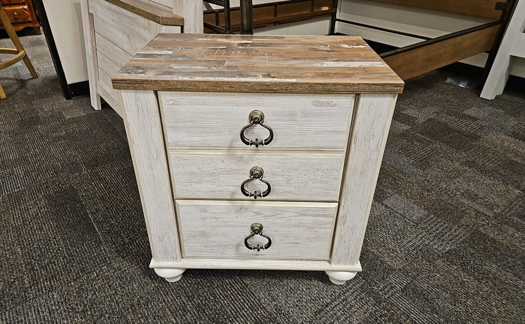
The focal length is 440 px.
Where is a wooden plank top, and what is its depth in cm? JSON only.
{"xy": [257, 65], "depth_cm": 107.4}
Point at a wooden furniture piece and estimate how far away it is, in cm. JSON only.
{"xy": [257, 148], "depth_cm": 109.7}
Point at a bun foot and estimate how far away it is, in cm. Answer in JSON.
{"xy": [170, 273], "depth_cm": 131.6}
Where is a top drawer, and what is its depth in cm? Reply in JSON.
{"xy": [275, 110], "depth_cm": 103.8}
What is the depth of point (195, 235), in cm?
125.0
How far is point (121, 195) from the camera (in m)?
1.730
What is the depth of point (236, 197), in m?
1.179
